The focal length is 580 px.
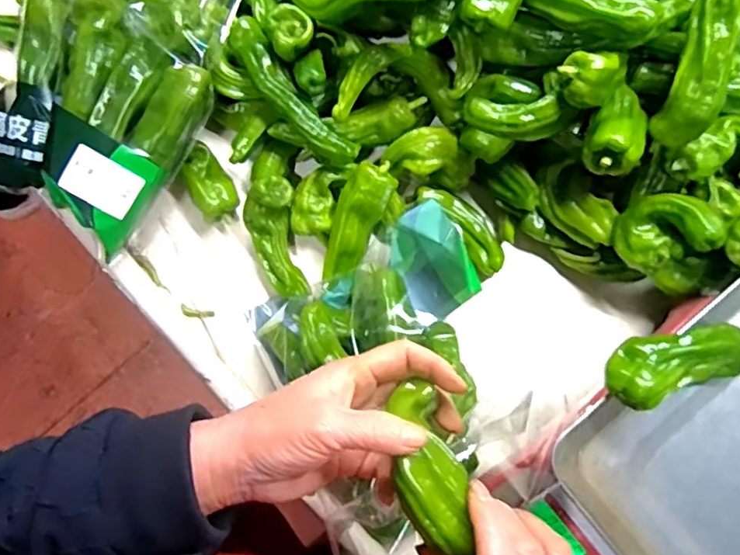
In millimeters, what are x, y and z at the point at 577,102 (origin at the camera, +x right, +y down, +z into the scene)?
(161, -137, 457)

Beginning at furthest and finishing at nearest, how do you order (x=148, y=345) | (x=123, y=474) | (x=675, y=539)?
(x=148, y=345), (x=675, y=539), (x=123, y=474)

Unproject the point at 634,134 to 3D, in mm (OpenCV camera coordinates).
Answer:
(208, -113, 463)

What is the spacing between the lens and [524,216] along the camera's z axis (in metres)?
0.561

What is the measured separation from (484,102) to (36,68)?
15.90 inches

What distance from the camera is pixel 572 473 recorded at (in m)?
0.438

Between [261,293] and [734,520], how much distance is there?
43.1 cm

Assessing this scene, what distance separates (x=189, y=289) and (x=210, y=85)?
0.625 feet

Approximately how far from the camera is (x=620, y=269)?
0.545m

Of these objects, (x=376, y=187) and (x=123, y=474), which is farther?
(x=376, y=187)

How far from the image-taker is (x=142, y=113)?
509mm

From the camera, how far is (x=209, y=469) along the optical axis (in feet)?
1.078

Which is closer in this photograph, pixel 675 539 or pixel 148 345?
pixel 675 539

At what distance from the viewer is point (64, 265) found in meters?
1.353

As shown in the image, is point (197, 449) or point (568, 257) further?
point (568, 257)

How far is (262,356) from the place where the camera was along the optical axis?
54.7 cm

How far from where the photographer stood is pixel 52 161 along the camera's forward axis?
0.485 metres

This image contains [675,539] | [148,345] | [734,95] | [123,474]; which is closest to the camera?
[123,474]

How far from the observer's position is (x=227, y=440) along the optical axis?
1.083 ft

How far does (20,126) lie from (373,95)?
0.321m

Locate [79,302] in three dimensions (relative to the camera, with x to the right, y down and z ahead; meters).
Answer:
(-0.675, 0.058, 1.333)

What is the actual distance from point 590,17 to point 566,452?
0.328m

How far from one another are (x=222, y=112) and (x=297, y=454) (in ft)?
1.219
